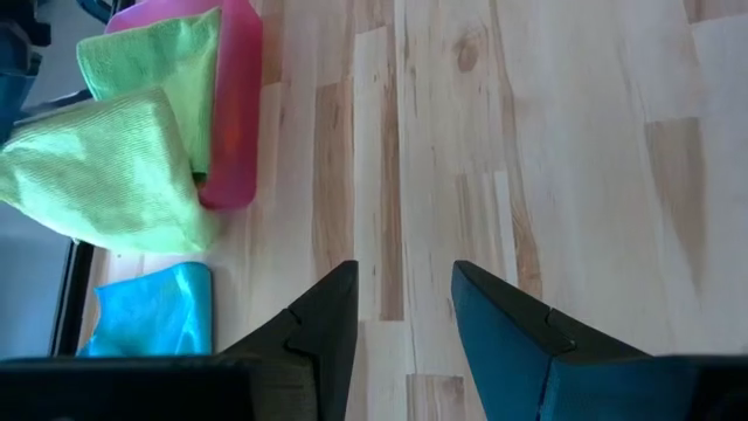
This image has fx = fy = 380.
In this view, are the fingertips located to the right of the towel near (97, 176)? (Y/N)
Y.
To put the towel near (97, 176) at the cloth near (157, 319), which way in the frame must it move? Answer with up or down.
Down.
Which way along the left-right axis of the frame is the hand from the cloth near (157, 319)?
Right.
